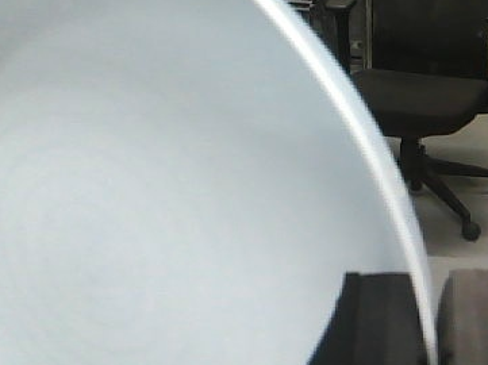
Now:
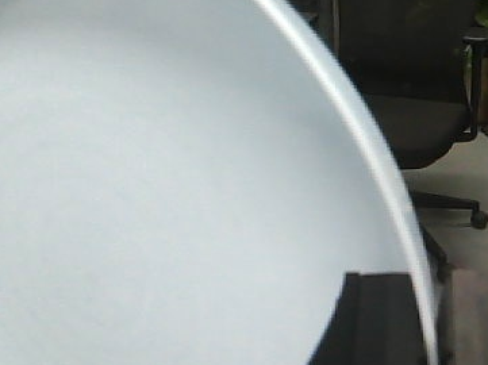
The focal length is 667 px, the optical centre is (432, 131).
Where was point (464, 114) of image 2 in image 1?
[487, 88]
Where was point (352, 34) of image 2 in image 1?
[385, 17]
